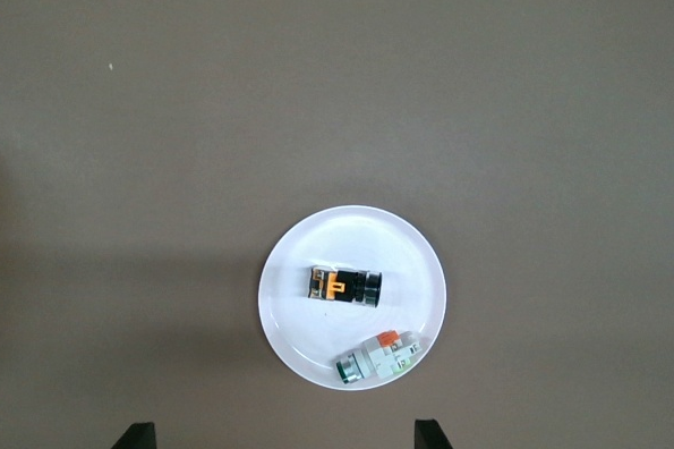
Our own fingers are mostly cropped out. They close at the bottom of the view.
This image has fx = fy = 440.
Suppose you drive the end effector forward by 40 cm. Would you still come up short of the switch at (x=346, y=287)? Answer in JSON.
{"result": false}

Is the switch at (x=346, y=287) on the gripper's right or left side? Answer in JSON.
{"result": "right"}

